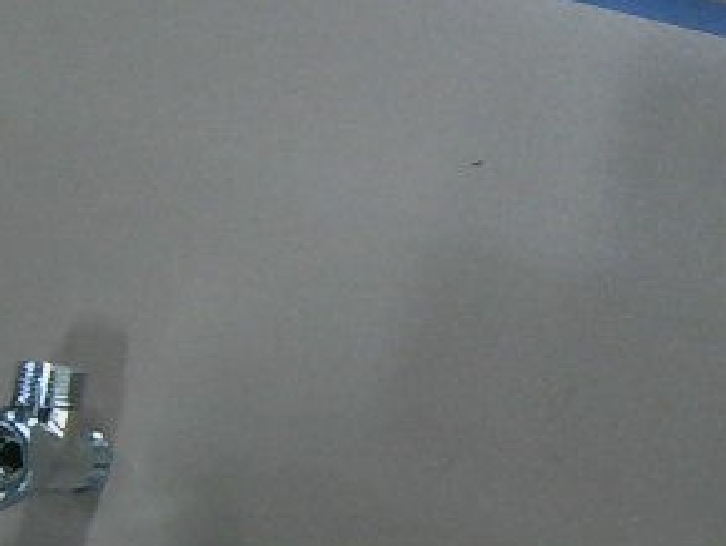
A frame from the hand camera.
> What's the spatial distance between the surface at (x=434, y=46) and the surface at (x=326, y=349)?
About 9.8 cm.
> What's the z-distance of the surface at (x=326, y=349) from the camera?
About 35.2 cm.
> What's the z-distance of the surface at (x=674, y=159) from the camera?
About 34.3 cm.
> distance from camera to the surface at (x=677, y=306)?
About 33.5 cm.
